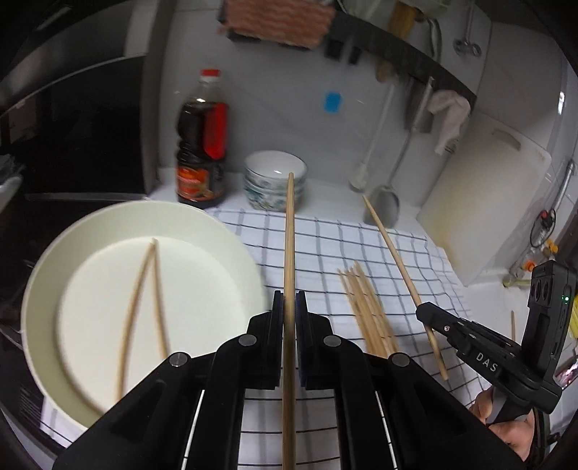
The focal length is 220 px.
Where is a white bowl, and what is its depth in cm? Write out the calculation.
Location: (267, 169)
Edge pixels: (245, 168), (306, 172)
Size in pixels = sqrt((306 - 245)**2 + (172 - 168)**2) = 61 px
Real size ~ 11.1 cm
Depth = focal length * real size / size in pixels = 220 * 11.1 / 61 = 40.0 cm
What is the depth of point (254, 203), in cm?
41.2
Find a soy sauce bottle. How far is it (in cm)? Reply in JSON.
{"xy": [201, 126], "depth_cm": 31.1}
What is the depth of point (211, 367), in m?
0.061
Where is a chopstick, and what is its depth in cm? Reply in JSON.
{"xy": [398, 260], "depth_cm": 21.8}
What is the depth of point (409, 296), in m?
0.353
